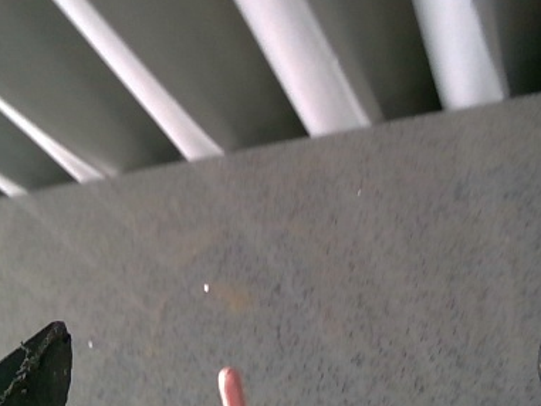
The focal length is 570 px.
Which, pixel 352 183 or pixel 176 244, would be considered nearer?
pixel 352 183

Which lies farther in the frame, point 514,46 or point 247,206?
point 247,206

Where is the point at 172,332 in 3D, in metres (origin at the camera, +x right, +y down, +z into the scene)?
(-0.082, 0.108, 0.467)

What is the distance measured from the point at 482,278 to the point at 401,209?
0.285ft

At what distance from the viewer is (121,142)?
613 millimetres

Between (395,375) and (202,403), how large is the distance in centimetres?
14.5

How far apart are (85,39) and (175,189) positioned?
6.47 inches

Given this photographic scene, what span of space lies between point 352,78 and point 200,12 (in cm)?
14.1

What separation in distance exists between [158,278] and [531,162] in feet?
1.06

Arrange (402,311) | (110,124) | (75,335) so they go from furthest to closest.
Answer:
(110,124) → (75,335) → (402,311)

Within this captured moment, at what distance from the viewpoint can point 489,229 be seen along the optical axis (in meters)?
0.41

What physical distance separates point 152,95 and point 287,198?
15.2cm

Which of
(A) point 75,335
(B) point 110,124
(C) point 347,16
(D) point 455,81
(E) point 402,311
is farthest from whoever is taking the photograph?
(B) point 110,124

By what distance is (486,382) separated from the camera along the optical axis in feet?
1.15

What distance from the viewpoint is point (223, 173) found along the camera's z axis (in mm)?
555

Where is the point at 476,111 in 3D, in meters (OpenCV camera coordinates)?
(0.172, -0.077, 0.477)

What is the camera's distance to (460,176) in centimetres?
44.6

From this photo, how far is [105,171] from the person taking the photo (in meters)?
0.62

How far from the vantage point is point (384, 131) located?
504 millimetres

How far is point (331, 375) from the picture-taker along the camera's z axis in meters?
0.39

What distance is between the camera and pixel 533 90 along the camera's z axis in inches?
19.19

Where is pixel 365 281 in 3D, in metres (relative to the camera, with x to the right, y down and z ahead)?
(0.071, 0.059, 0.424)

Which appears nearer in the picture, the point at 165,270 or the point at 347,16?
the point at 347,16
